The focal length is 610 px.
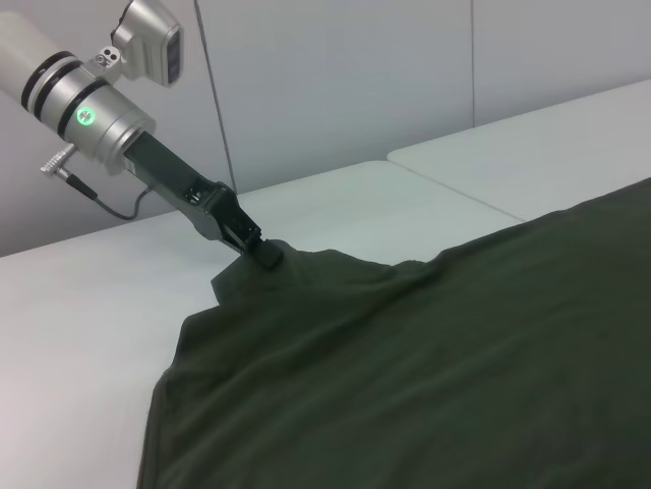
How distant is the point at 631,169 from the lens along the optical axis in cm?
70.6

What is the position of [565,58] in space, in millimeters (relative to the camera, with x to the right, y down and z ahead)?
(375, -301, 1001)

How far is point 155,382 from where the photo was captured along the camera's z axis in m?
0.460

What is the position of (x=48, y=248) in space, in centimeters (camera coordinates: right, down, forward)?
(-33.3, 0.3, 72.9)

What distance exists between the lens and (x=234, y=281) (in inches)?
21.99

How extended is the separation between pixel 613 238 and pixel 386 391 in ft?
0.934

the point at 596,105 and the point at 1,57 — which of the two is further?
the point at 596,105

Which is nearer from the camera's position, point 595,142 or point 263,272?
point 263,272

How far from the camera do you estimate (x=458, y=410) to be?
0.378 metres

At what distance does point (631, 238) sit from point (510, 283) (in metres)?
0.133

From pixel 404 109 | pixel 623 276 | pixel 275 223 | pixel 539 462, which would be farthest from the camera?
pixel 404 109

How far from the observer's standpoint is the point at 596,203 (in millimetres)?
630

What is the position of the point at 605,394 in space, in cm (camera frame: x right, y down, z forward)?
(16.5, 9.0, 37.6)

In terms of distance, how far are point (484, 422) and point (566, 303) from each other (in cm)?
15.0

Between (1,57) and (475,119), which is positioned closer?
(1,57)

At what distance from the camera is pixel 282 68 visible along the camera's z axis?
0.828m

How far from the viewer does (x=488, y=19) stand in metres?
0.924

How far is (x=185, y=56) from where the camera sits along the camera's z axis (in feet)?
2.547

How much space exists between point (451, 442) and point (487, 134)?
63.0 centimetres

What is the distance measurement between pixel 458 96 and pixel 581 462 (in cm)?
71.3

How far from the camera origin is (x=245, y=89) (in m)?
0.819

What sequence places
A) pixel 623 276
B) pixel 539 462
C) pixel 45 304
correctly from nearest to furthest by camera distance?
pixel 539 462, pixel 623 276, pixel 45 304

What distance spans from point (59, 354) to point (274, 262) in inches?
7.61
